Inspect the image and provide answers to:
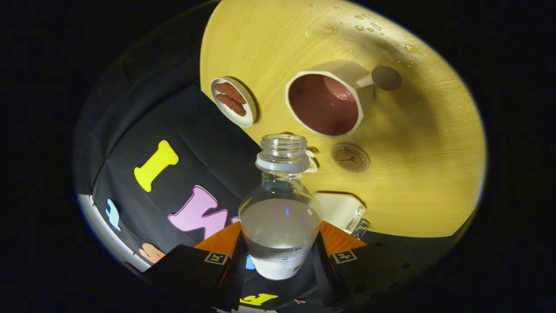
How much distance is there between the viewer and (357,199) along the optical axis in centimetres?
41.0

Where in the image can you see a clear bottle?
[279, 217]

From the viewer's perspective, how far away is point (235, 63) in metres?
0.25

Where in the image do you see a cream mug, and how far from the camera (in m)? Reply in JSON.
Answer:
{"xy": [330, 100], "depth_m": 0.188}

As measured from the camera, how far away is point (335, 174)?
1.326ft

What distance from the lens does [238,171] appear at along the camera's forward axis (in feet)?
2.15

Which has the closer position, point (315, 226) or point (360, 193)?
point (315, 226)

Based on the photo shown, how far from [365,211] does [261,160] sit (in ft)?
1.73

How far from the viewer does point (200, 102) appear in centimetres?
64.8

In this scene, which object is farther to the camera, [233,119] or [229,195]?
[229,195]

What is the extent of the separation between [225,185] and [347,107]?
2.013 ft

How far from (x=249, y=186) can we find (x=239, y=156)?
0.556 ft

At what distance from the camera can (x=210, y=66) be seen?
307mm

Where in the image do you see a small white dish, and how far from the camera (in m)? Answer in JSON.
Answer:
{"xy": [233, 101], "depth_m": 0.391}

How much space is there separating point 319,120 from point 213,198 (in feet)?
2.03

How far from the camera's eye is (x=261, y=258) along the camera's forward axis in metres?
0.09

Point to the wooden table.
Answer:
(425, 174)

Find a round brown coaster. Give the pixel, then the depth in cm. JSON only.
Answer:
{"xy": [350, 157], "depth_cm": 29.9}

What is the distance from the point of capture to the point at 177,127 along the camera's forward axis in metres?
0.59

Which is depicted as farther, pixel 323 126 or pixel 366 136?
pixel 366 136

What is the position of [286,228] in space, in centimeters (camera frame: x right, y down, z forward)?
(0.4, 4.9, 8.2)

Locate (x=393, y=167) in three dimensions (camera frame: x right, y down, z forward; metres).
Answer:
(0.234, 0.013, 0.229)
